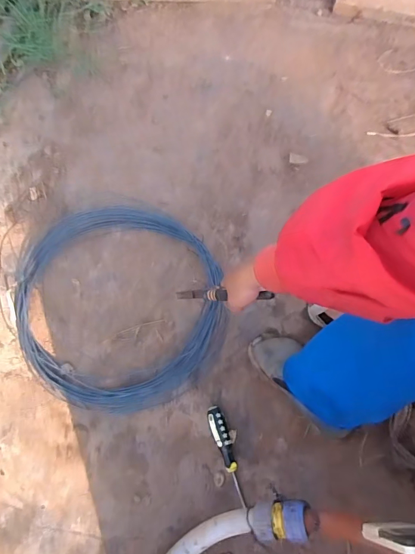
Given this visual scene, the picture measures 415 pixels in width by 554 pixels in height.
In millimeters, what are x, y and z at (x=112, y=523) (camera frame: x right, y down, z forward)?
(-157, 408, 646)

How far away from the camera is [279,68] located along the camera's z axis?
43.81 inches

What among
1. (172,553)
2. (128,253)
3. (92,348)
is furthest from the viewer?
(128,253)

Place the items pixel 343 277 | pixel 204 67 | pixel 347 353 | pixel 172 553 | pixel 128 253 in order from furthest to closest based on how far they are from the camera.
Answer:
pixel 204 67, pixel 128 253, pixel 172 553, pixel 347 353, pixel 343 277

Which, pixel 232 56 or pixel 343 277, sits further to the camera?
pixel 232 56

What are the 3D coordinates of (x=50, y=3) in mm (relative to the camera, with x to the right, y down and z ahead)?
(-466, -814, 1161)

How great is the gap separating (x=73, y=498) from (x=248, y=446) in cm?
31.4

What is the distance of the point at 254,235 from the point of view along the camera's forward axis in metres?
0.910

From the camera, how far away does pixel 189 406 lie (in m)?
0.739

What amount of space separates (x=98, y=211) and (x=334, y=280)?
66.6 cm

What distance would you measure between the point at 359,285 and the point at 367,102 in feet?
3.024

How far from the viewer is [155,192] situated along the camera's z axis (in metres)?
0.925

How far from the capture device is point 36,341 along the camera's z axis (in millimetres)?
753

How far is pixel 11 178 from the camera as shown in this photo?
0.951m

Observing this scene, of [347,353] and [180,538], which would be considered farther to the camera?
[180,538]

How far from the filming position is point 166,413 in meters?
0.735

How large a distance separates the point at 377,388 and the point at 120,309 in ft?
1.661

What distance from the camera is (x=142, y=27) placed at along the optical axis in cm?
124.1

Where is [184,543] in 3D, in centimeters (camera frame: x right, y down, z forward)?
(-3.5, 40.4, 59.1)

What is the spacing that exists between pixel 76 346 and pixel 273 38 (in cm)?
105.4

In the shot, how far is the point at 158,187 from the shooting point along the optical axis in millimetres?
931

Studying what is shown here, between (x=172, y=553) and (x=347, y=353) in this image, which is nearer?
(x=347, y=353)

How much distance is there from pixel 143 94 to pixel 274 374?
2.716 feet
